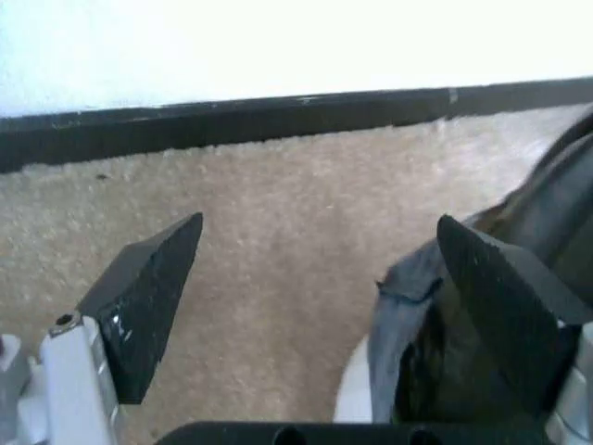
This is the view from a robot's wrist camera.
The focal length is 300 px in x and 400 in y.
range to the spot at 480,97 (millimeters): 470
depth to the spot at 301,52 (millimeters): 302
depth to the spot at 486,281 (millimeters): 102
camera depth of the spot at 478,287 (millimeters): 106
nearer the camera, the spot at 338,178 or the spot at 101,195: spot at 101,195
the spot at 293,349 depth from viewpoint (millimeters): 311
real distance the spot at 301,52 to the spot at 486,281 (millimeters): 254
